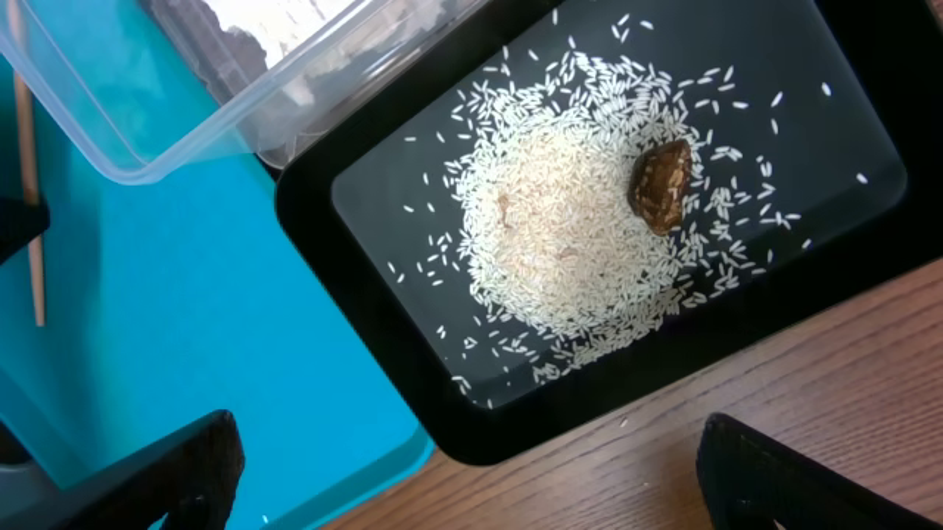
Robot: what's my move to the black tray seen at 889,37 in my own frame, on all axes?
[A] 17.0 centimeters to the right, 7.5 centimeters up, 14.2 centimeters forward [B] 17.0 centimeters to the left, 7.5 centimeters up, 14.2 centimeters forward [C] 17.0 centimeters to the right, 7.5 centimeters down, 14.2 centimeters forward [D] 17.0 centimeters to the left, 7.5 centimeters down, 14.2 centimeters forward
Answer: A
